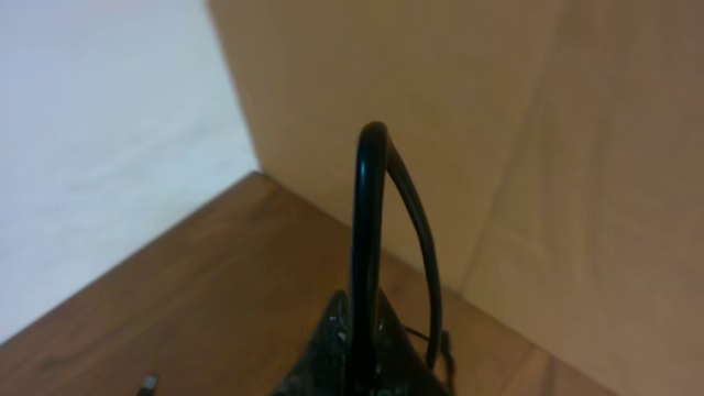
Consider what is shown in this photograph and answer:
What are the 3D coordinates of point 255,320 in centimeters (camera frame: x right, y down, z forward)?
(-12.1, 16.1, 46.3)

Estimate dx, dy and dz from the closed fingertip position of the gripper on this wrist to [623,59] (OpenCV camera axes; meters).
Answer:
(0.164, -0.116, 0.116)

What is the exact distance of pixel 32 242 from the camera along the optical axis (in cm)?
42.6

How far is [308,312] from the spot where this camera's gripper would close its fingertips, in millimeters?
396

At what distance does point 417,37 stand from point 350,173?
0.707ft

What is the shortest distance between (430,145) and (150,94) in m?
0.367

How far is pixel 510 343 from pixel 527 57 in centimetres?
34.2

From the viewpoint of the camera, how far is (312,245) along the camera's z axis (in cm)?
54.8

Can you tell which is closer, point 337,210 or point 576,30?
point 576,30

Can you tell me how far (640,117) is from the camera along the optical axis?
0.222 m

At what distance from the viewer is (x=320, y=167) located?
518 millimetres

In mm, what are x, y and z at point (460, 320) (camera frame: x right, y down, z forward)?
(143, 159, 456)

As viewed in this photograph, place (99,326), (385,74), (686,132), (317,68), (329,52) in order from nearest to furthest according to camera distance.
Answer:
(686,132) → (385,74) → (329,52) → (317,68) → (99,326)

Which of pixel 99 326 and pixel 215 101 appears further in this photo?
pixel 215 101

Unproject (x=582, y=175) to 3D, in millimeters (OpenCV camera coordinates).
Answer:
(176, -16, 266)

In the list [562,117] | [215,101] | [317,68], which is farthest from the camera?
[215,101]

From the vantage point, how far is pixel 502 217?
345 millimetres

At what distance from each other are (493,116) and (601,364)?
304mm

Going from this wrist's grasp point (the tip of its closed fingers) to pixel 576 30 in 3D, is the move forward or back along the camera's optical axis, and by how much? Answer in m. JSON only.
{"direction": "forward", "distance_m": 0.123}

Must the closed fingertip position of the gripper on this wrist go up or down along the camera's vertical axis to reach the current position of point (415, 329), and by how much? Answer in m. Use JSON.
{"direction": "down", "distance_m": 0.133}

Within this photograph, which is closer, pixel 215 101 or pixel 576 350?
pixel 576 350

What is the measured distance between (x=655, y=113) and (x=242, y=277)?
1.570ft

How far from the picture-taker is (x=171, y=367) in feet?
1.383

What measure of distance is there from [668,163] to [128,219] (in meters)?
0.599

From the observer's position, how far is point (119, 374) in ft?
1.369

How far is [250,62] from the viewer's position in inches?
18.71

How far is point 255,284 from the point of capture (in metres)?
0.502
